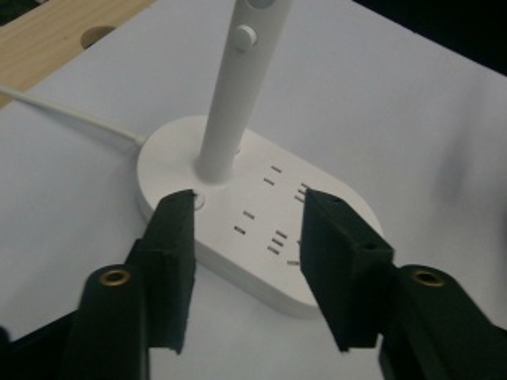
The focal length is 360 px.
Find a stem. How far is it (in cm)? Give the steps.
Position in the image: (230, 98)
Endpoints: (217, 79), (258, 94)
Size in pixels = sqrt((258 - 217)^2 + (94 - 79)^2) = 44 px
True size ≈ 2.1 cm
Depth = focal length * true size / size in pixels = 360 * 2.1 / 44 = 17.2 cm
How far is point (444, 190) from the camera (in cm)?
31.2
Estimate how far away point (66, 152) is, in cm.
26.2
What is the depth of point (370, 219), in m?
0.244
